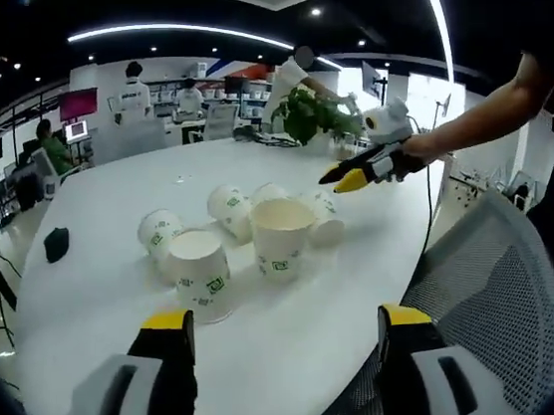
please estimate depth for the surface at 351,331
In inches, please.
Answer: Around 7.4 in.
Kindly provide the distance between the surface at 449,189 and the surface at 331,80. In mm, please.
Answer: Around 4468 mm.
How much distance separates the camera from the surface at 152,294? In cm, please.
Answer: Around 21.4 cm.
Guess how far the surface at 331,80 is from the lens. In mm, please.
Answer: Around 5324 mm.
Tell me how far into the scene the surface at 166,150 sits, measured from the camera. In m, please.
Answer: Around 0.966 m.
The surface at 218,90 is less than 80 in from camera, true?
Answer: No.
